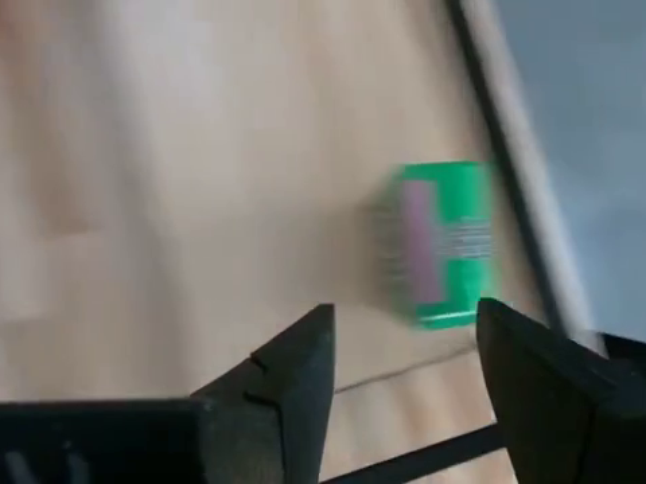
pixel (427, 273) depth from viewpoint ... 18.5 cm.
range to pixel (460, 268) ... 18.2 cm.
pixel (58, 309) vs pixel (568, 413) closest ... Pixel (568, 413).
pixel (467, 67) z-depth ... 35.3 cm.
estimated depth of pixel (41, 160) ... 35.4 cm.
